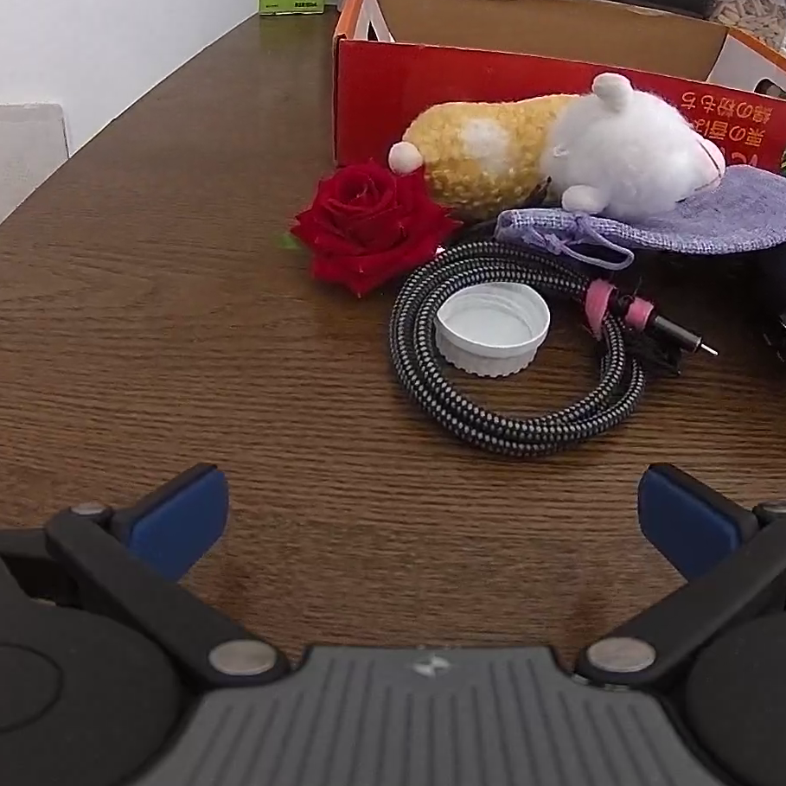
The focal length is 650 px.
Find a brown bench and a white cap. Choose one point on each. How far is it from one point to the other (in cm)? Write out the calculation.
Brown bench: pixel (93, 267), depth ≈ 25.5 cm
White cap: pixel (493, 328), depth ≈ 22.3 cm
Gap in the image plane ≈ 17.1 cm
Depth gap = 25.5 - 22.3 = 3.2 cm
Distance = √(gap in the image plane² + depth gap²) = √(17.1² + 3.2²) = 17.4 cm
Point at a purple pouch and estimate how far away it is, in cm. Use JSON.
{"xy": [699, 215], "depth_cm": 23.4}
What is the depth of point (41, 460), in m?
0.175
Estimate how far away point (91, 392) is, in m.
0.201
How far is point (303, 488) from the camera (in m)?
0.183
